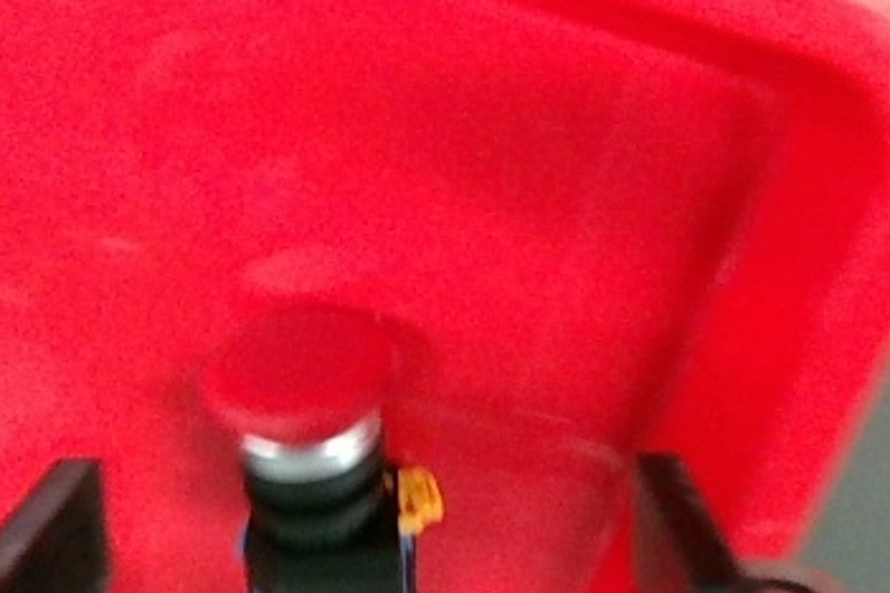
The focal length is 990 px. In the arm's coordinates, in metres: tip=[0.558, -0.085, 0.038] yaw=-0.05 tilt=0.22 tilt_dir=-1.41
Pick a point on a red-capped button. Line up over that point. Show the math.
Red-capped button: at (305, 371)
Going straight down, the gripper lands at: (373, 437)
Error right in the picture ≈ -0.013 m
Error up in the picture ≈ 0.009 m
Picture right, in the arm's axes = (cos(yaw), sin(yaw)) = (cos(-0.05), sin(-0.05)) = (0.999, -0.050)
Picture up, in the arm's axes = (-sin(yaw), cos(yaw)) = (0.050, 0.999)
Move = error right × picture right + error up × picture up = -0.013 × (0.999, -0.050) + 0.009 × (0.050, 0.999) = (-0.013, 0.010) m
New position = tip + move = (0.558, -0.085) + (-0.013, 0.010) = (0.545, -0.075) m
Distance to move = √((-0.013)² + 0.010²) = 0.016 m
Already lined up (within 0.02 m)? 0.016 < 0.02, so yes
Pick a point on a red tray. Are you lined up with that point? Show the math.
Red tray: at (51, 49)
Going straight down, the gripper lands at: (373, 437)
Error right in the picture ≈ -0.058 m
Error up in the picture ≈ 0.073 m
Picture right, in the arm's axes = (cos(yaw), sin(yaw)) = (cos(-0.05), sin(-0.05)) = (0.999, -0.050)
Picture up, in the arm's axes = (-sin(yaw), cos(yaw)) = (0.050, 0.999)
Move = error right × picture right + error up × picture up = -0.058 × (0.999, -0.050) + 0.073 × (0.050, 0.999) = (-0.054, 0.076) m
New position = tip + move = (0.558, -0.085) + (-0.054, 0.076) = (0.504, -0.009) m
Distance to move = √((-0.054)² + 0.076²) = 0.093 m
Lined up (within 0.02 m)? 0.093 ≥ 0.02, so no
